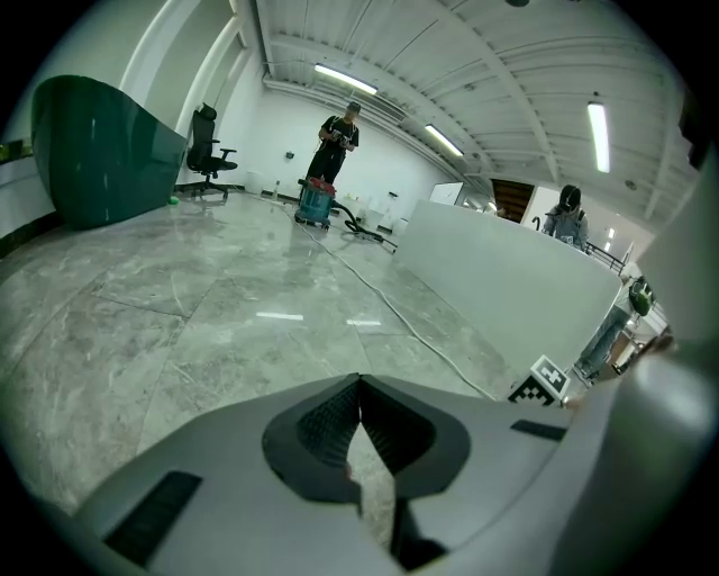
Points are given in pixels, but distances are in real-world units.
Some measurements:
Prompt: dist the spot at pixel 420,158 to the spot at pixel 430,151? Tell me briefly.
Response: Just about 0.41 m.

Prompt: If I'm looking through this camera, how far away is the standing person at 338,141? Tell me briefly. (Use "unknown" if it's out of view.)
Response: The standing person at 338,141 sits about 1.85 m away.

